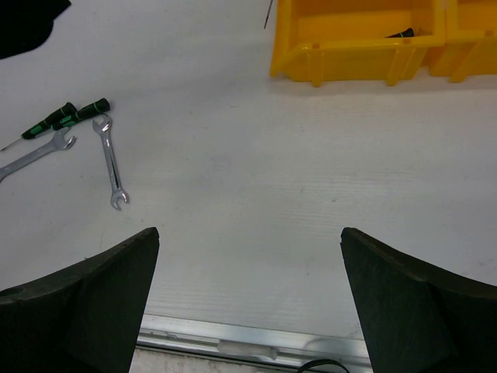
**Question:** Trimming a strip off just one side edge, which side, left or right, would you crop to cut out the green-handled screwdriver at <68, 116> but keep the metal rail at <248, 338>?
A: left
B: right
**Answer:** A

**Question:** If the image's left-right axis were kept as is, which side of the metal rail at <248, 338> would the green-handled screwdriver at <68, 116> be on: left or right?
A: right
B: left
**Answer:** B

**Question:** Sweeping your gaze down the frame from its upper edge, which would you notice first, the metal rail at <248, 338> or the green-handled screwdriver at <68, 116>?
A: the metal rail
B: the green-handled screwdriver
**Answer:** B

